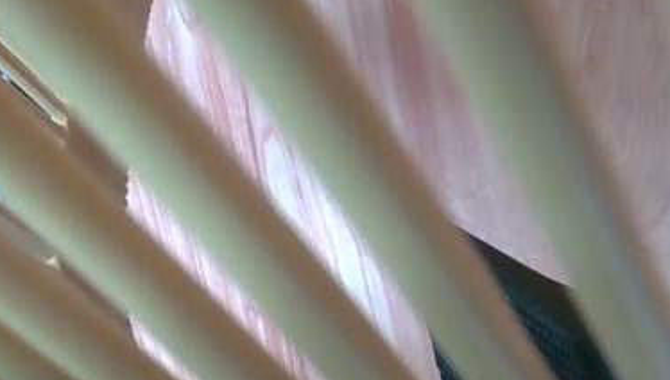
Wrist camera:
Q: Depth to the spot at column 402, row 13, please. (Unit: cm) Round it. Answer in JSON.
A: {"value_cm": 23}
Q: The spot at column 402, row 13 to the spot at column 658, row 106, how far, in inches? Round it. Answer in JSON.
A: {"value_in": 3}
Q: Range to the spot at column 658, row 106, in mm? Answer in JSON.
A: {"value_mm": 209}
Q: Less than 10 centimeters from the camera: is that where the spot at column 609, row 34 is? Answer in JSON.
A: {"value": false}
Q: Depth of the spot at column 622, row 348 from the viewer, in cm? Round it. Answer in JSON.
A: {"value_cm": 9}
